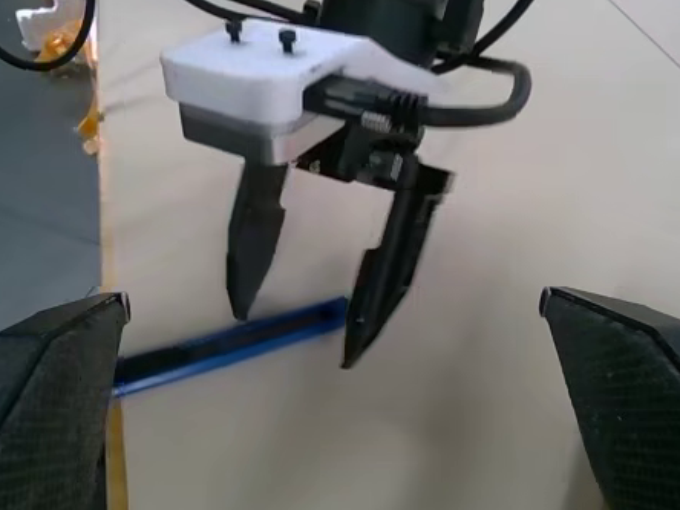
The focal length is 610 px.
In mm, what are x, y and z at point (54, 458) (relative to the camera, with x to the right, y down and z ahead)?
(-34, 24, 70)

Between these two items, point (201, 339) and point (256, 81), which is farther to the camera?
point (201, 339)

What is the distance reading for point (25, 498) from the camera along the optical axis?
6.3cm

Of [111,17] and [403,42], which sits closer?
[403,42]

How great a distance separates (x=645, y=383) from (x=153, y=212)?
10.22 inches

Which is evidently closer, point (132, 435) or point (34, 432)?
point (34, 432)

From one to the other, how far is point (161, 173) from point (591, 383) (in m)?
0.268

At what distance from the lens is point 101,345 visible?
8.8 cm

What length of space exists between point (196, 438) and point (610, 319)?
0.588ft

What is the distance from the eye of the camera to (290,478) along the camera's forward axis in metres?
0.221

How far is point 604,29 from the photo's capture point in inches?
18.08

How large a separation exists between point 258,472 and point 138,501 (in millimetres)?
43

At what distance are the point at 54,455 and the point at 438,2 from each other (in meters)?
0.203

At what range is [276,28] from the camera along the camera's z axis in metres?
0.187

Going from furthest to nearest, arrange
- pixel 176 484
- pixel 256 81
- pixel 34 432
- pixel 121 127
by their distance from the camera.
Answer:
1. pixel 121 127
2. pixel 176 484
3. pixel 256 81
4. pixel 34 432

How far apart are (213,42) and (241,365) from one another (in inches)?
5.13

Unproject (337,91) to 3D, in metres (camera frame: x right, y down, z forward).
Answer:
(-0.001, -0.046, 0.170)

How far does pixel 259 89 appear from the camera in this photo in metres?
0.159

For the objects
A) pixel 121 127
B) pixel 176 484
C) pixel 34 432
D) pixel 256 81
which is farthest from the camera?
pixel 121 127

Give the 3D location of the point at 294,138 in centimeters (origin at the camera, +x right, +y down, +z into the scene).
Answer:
(-1.3, -3.3, 17.1)

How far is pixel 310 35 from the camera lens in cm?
18.2

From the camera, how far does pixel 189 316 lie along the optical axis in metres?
0.261

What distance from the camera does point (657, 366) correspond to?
2.91 inches
